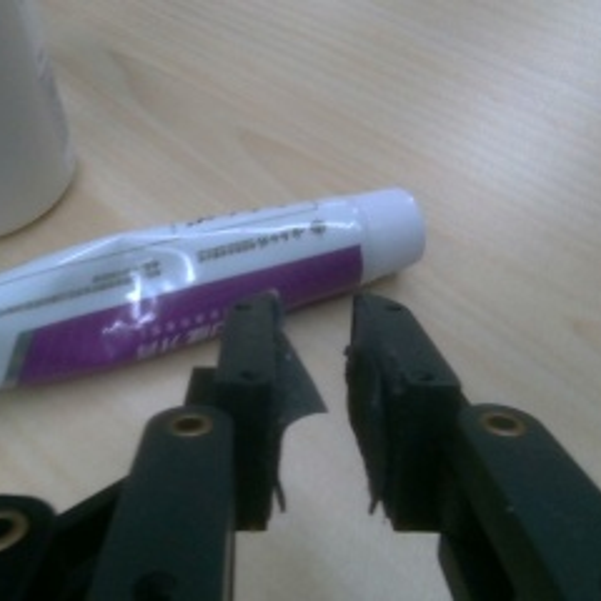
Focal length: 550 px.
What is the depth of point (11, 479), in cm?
15.0
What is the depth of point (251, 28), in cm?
27.3
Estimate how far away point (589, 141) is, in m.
0.230
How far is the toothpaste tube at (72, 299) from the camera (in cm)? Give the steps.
Real size ≈ 3.4 cm
Opposite edges: (60, 251), (89, 368)
Apparent size = √((89 − 60)² + (368 − 251)²) = 121 px
Depth = focal length × real size / apparent size = 550 × 3.4 / 121 = 15.5 cm
